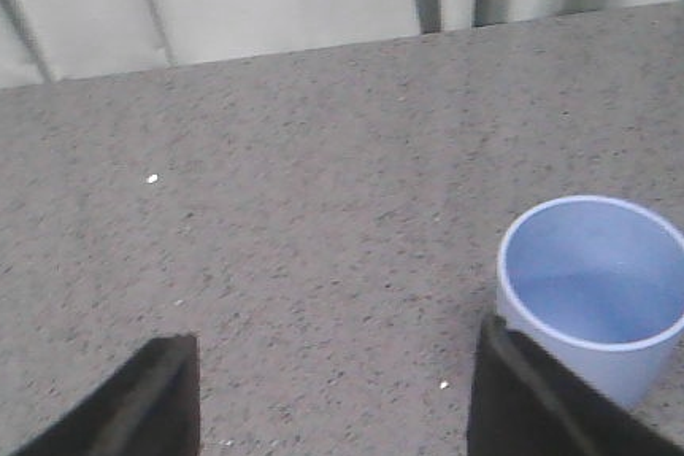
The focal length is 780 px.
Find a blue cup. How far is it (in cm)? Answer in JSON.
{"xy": [599, 293], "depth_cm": 38.1}
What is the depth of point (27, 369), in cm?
42.8
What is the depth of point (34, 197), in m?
0.520
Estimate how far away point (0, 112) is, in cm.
58.4
